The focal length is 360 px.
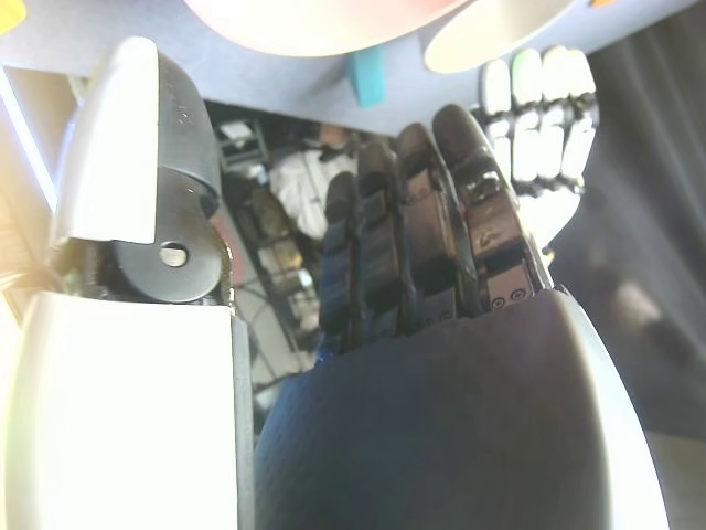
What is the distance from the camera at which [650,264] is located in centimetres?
76.4

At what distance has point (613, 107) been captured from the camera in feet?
2.348

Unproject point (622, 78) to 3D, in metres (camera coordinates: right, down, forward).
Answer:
(0.476, -0.394, 0.696)

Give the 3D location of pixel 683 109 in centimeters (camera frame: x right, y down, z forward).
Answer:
(57.8, -32.5, 67.2)

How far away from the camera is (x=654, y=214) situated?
736 mm

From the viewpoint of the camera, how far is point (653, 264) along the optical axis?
760mm

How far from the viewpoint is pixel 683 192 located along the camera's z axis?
0.706 meters

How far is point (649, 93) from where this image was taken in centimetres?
68.6

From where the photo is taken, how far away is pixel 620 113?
2.341ft

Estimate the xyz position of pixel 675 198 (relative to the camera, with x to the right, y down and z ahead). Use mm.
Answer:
(592, -166, 713)

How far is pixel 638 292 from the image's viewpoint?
788 mm

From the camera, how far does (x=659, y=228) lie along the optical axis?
73.9 cm
